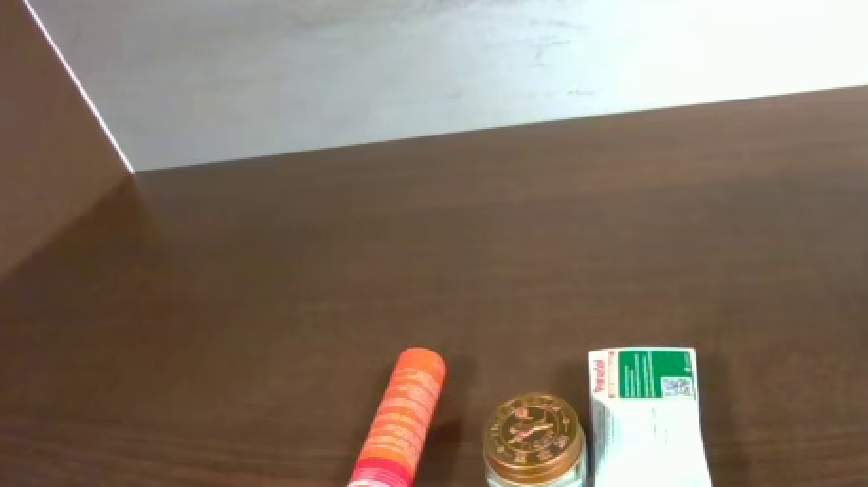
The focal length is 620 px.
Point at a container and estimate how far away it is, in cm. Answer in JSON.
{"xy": [537, 453], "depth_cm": 23.7}
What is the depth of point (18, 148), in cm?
57.2
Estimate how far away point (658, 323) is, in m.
0.35
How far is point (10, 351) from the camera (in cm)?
45.0
